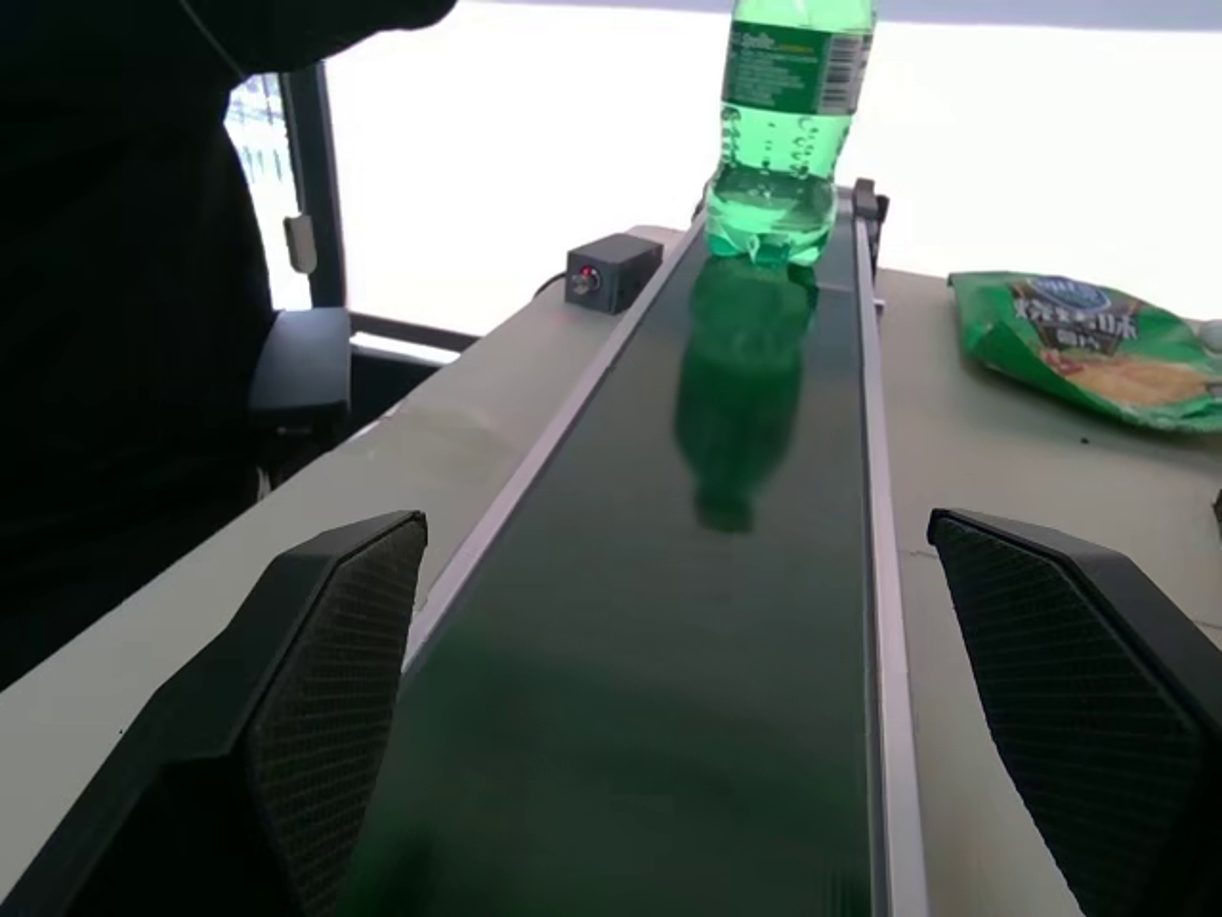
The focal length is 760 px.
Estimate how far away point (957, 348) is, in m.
0.484
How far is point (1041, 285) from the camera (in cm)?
50.6
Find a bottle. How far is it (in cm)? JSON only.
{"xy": [799, 52], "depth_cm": 31.1}
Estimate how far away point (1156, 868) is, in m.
0.061
